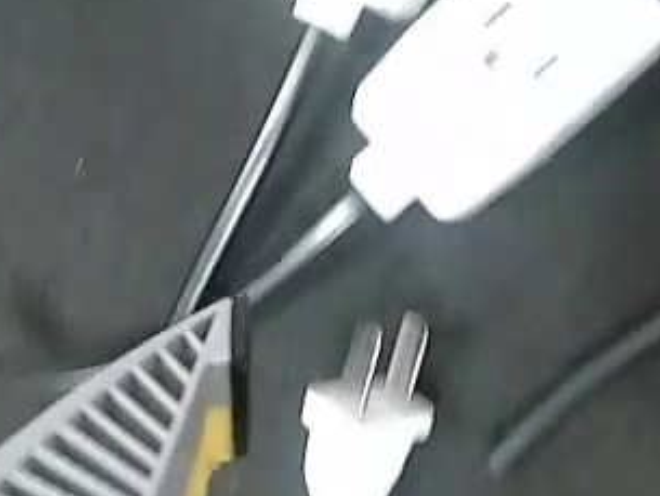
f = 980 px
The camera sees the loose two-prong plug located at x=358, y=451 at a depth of 17.7 cm.
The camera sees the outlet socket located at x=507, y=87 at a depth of 16.2 cm.
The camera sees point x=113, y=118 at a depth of 20.0 cm.
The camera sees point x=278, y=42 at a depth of 19.1 cm.
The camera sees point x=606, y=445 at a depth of 17.7 cm.
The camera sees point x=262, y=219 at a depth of 19.3 cm.
